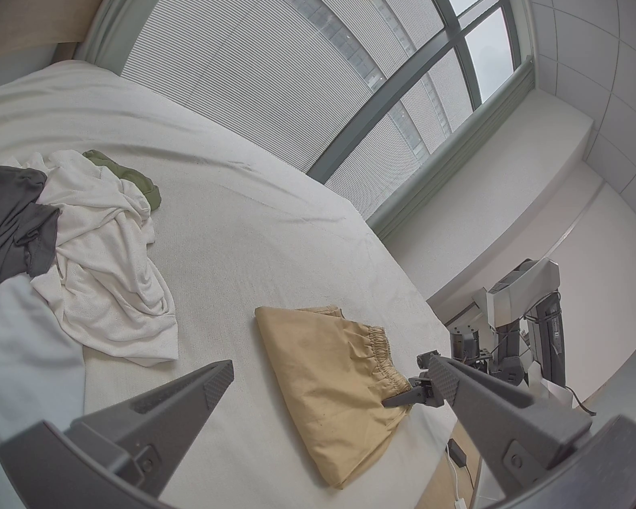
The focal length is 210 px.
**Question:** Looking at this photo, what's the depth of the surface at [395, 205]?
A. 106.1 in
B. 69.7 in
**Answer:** B. 69.7 in

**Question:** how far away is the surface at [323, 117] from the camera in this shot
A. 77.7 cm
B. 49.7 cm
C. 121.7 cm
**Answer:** C. 121.7 cm

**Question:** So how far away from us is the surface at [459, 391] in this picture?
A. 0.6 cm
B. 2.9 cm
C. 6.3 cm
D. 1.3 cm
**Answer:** C. 6.3 cm

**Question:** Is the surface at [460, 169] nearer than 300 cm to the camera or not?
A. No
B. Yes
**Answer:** B. Yes

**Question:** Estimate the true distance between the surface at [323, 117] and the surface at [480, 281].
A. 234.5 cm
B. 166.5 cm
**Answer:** A. 234.5 cm

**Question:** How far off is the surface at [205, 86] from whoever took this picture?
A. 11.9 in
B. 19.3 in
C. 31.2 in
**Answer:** C. 31.2 in

